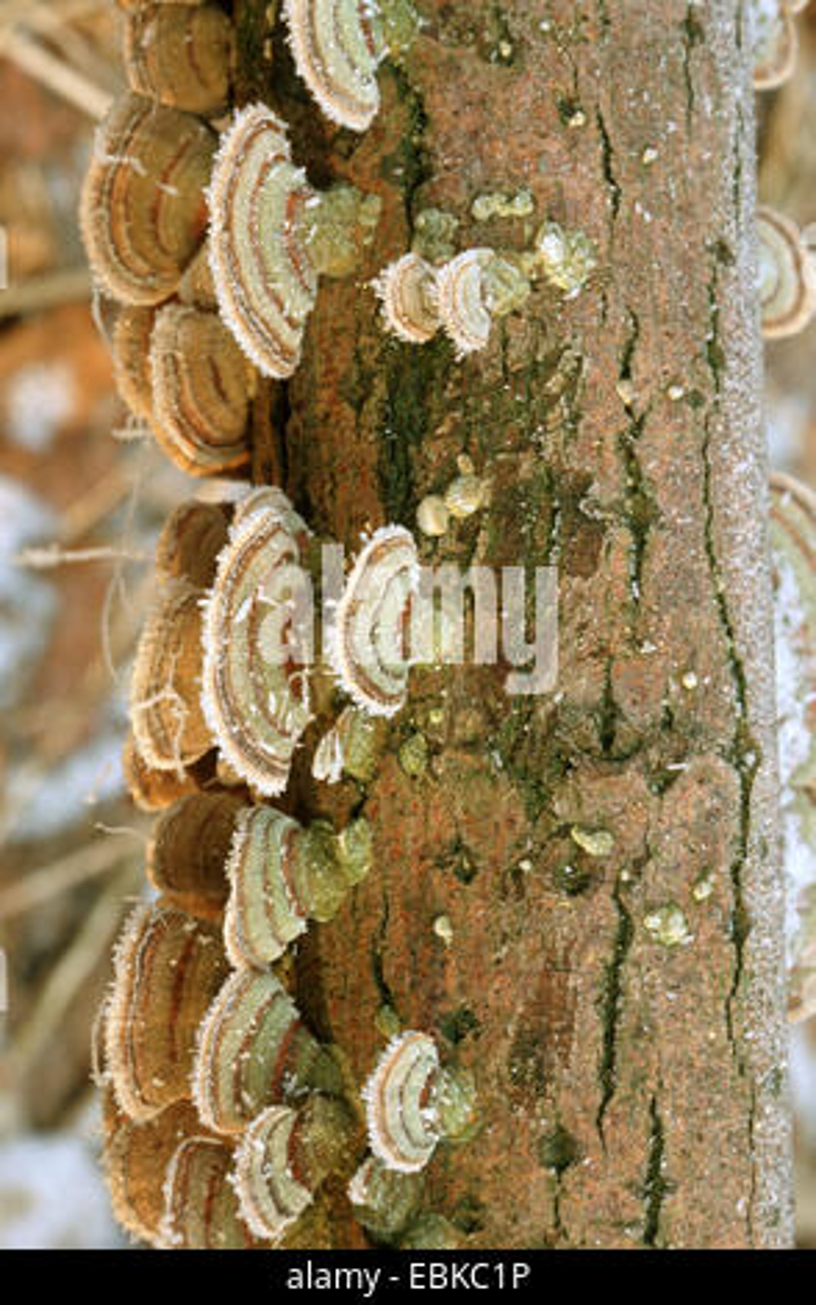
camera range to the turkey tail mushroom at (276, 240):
27.3 cm.
